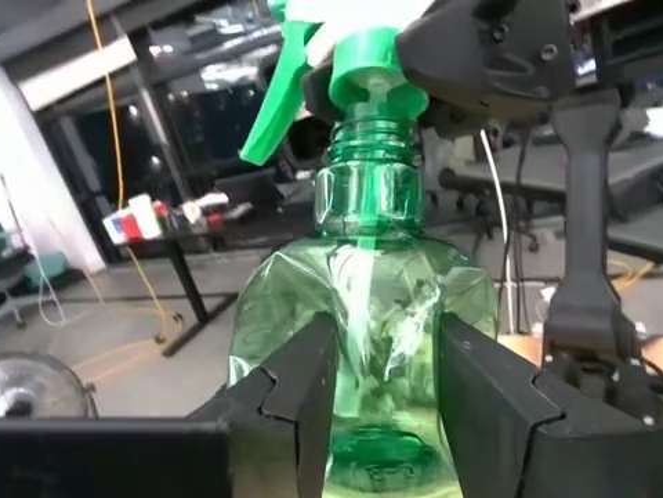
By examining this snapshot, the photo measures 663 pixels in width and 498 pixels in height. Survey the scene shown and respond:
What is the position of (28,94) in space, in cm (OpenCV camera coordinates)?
(-303.4, -154.1, 450.4)

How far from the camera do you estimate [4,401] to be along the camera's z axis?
206.8cm

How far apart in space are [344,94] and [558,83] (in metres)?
0.075

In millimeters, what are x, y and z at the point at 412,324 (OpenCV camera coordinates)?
(19, 18, 105)

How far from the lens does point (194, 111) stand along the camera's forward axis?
409.9 cm

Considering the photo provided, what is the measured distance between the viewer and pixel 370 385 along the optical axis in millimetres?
102

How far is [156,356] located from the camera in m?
2.984

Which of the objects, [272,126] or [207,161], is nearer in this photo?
[272,126]

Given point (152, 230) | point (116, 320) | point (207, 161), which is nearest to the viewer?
point (152, 230)

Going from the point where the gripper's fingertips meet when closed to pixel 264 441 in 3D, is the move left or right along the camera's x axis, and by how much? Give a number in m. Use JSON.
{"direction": "left", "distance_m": 0.019}

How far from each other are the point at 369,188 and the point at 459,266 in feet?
0.106

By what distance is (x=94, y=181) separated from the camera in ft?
15.952

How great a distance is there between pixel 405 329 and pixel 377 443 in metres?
0.027

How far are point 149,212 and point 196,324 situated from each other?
1034 mm

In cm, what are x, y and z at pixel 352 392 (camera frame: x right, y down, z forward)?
(0.5, 3.3, 10.2)

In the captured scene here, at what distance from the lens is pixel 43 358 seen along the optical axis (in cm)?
207.2

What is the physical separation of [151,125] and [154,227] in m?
2.140

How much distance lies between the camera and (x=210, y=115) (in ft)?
13.382

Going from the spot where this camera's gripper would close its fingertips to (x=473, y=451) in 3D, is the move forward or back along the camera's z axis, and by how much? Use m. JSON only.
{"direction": "back", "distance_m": 0.031}

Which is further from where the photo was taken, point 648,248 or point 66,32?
point 66,32

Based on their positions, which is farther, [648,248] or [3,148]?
[3,148]

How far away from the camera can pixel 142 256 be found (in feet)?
16.314

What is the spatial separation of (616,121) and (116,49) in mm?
4517

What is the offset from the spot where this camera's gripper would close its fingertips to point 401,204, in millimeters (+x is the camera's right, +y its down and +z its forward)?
(7, -33, 15)

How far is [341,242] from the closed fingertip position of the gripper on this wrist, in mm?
26

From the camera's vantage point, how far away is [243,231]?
7.217 feet

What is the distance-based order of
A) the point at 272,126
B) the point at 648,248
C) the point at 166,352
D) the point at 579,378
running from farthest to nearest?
the point at 166,352 > the point at 648,248 > the point at 579,378 > the point at 272,126
